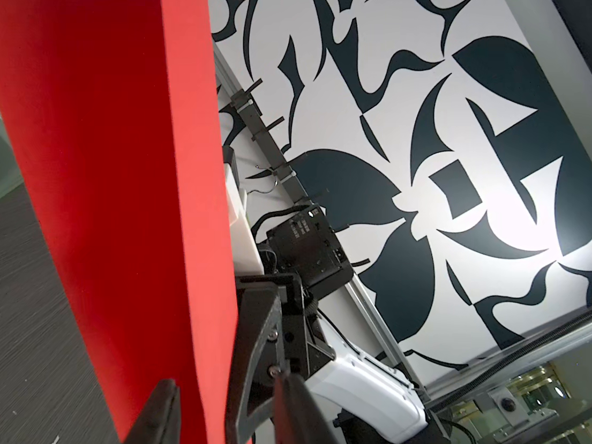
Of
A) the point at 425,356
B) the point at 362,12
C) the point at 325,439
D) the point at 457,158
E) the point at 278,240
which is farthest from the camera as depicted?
the point at 425,356

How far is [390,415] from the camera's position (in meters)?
0.44

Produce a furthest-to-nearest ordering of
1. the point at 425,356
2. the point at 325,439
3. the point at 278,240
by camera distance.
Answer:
the point at 425,356
the point at 278,240
the point at 325,439

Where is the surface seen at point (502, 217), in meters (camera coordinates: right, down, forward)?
(0.387, -0.012, 0.798)

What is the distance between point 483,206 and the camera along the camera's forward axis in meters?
0.79

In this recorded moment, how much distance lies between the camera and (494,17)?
0.73 metres

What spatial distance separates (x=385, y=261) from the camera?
802 millimetres

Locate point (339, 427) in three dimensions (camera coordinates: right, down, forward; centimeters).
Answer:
(5.0, 25.3, 51.4)

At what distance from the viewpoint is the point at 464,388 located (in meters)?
0.83

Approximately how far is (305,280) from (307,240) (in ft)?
0.11

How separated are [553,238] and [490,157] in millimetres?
190

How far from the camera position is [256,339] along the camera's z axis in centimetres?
17.8

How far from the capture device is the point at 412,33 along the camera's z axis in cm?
72.4

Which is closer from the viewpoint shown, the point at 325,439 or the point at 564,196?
the point at 325,439

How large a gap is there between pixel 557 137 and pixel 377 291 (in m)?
0.43

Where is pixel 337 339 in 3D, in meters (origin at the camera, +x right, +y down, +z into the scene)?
(0.038, 0.114, 0.402)

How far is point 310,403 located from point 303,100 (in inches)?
27.52

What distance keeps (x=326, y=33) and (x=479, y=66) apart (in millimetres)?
290

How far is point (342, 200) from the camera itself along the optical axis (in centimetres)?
77.3

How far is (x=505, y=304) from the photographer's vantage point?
2.724ft

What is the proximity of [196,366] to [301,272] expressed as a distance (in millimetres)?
185

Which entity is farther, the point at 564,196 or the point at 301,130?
the point at 564,196

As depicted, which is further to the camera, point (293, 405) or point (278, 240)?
point (278, 240)
